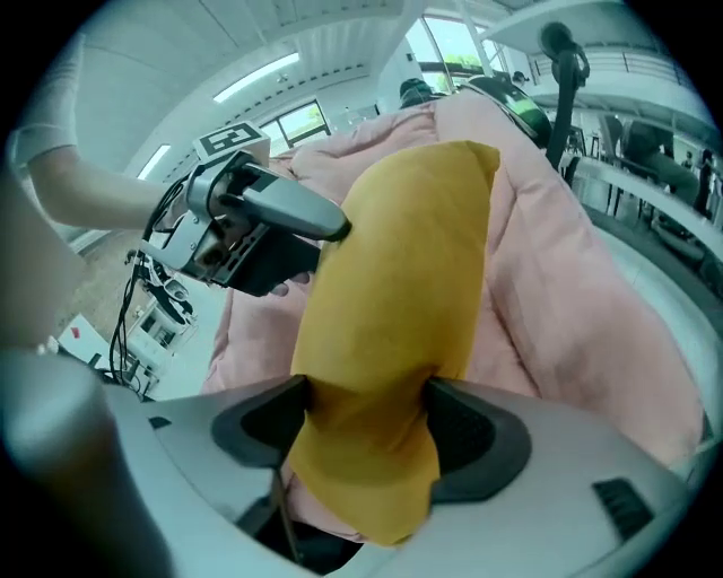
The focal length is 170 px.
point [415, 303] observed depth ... 0.09 m
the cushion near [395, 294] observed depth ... 0.08 m
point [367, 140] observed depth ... 0.30 m
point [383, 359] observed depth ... 0.08 m
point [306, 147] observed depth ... 0.33 m
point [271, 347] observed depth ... 0.24 m
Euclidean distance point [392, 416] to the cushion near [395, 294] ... 0.06 m
